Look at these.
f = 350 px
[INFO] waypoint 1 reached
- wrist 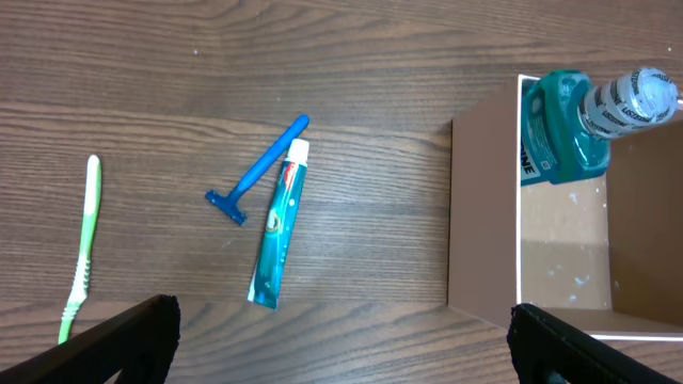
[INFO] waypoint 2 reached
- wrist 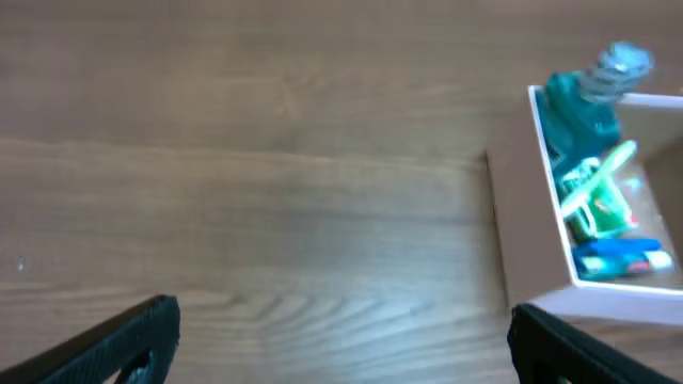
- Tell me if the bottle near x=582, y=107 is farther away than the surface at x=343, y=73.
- No.
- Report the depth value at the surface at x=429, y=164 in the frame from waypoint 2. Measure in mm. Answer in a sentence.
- It's about 397 millimetres away.
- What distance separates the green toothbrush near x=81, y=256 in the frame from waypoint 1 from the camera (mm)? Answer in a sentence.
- It's roughly 275 millimetres from the lens.
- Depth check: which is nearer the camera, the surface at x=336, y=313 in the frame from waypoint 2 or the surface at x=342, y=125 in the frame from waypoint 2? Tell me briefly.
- Closer: the surface at x=336, y=313 in the frame from waypoint 2
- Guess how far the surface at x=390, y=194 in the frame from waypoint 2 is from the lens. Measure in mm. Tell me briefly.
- Looks like 377 millimetres.
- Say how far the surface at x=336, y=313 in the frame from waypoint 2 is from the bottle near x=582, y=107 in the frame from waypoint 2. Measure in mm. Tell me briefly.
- Estimated: 265 millimetres.
